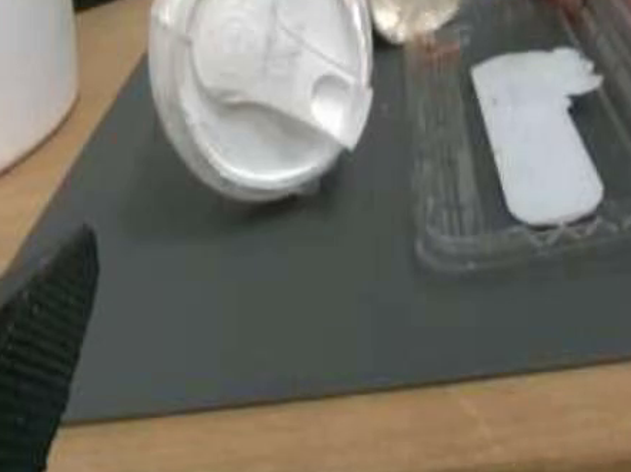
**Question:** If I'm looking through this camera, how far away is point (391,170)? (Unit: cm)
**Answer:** Maybe 29.6 cm.

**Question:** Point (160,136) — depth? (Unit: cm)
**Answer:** About 36.7 cm from the camera.

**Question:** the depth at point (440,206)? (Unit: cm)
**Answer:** Depth: 26.2 cm.

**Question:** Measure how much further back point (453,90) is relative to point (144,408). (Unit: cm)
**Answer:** 11.8 cm farther.

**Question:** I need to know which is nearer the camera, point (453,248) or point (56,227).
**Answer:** Going with point (453,248).

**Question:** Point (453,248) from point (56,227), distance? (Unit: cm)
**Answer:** I get 17.9 cm.

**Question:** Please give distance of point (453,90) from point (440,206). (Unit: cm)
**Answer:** Around 8.7 cm, point to point.

